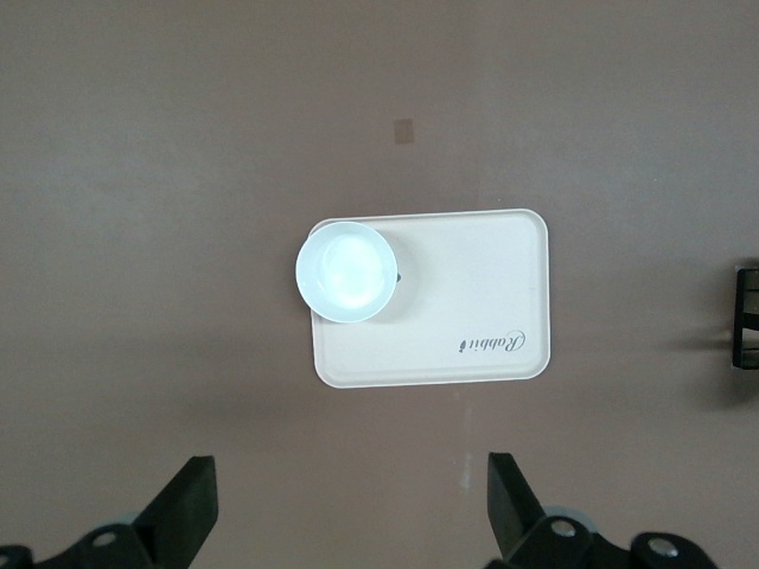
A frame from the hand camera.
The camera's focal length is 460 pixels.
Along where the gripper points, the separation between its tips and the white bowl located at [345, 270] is 16in.
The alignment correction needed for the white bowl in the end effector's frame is 1in to the left and 2in up.
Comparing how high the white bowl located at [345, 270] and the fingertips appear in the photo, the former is higher.
